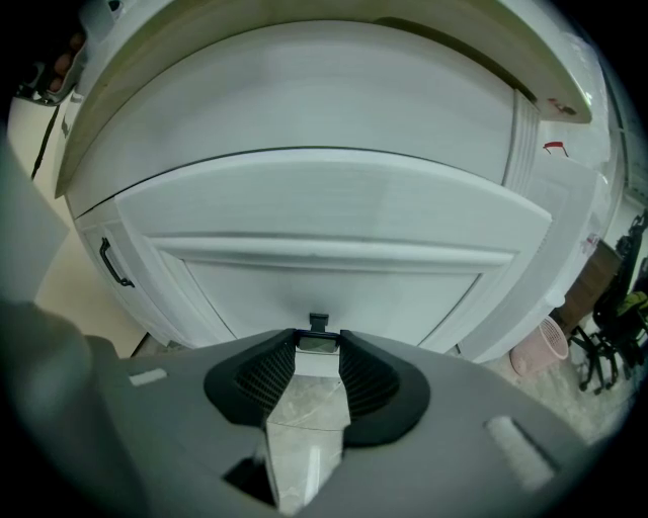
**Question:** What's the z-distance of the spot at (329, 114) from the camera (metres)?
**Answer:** About 0.056 m

